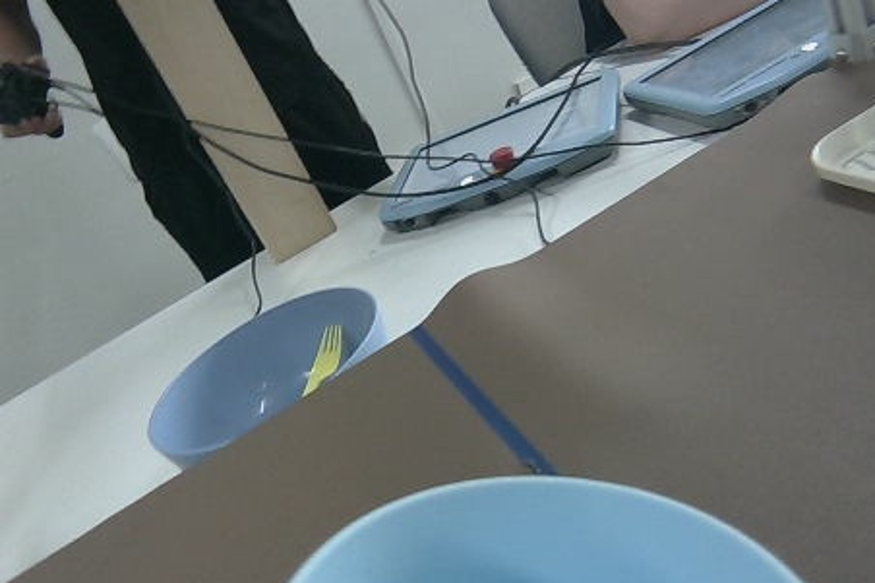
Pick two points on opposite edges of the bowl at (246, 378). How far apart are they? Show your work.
True size ~ 19.8 cm
Edge pixels: (149, 439), (372, 297)
Size in pixels = sqrt((372 - 149)**2 + (439 - 297)**2) = 264 px
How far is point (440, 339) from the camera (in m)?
0.577
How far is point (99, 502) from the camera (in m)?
0.840
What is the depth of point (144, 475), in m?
0.845
